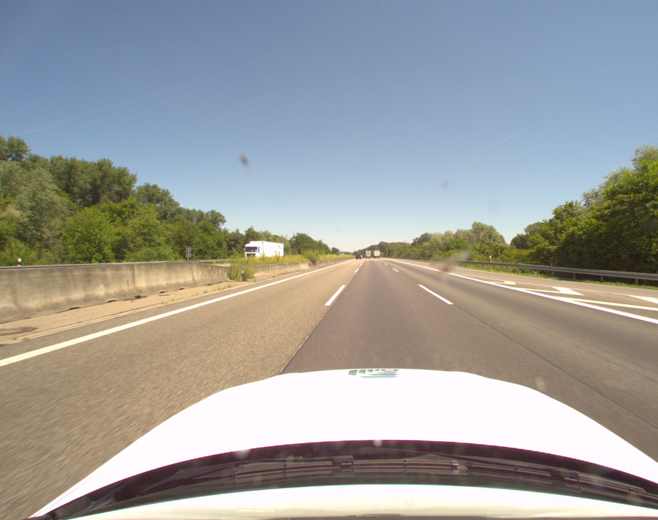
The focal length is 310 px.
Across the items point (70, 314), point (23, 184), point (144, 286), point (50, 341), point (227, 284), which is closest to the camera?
point (50, 341)

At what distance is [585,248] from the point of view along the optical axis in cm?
1862

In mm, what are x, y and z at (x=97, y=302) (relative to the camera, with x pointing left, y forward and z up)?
(6712, 10271, -1225)

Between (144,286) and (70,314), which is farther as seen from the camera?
(144,286)

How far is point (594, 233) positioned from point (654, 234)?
2975 mm

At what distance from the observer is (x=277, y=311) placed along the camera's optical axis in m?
8.74

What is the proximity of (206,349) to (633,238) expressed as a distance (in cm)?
2407

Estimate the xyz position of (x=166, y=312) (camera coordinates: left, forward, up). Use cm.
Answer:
(420, 897, -137)

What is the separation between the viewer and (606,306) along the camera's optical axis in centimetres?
768

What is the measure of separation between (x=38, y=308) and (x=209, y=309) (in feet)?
12.5

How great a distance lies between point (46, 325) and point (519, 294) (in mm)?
13270

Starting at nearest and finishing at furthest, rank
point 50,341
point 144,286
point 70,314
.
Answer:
point 50,341
point 70,314
point 144,286

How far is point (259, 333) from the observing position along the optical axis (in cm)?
626

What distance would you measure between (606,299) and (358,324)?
8.61 meters

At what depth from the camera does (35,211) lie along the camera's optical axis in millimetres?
39750

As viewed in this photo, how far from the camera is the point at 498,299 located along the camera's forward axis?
9658 millimetres

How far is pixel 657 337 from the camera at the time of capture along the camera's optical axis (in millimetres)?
4762

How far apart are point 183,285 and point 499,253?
119ft

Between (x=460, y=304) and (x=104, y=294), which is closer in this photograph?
(x=460, y=304)

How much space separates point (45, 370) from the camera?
477cm

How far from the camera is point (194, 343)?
18.9 feet

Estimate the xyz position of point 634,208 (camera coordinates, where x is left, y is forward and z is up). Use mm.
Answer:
(-18198, 16156, 3017)

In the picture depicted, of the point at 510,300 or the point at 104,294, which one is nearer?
the point at 510,300
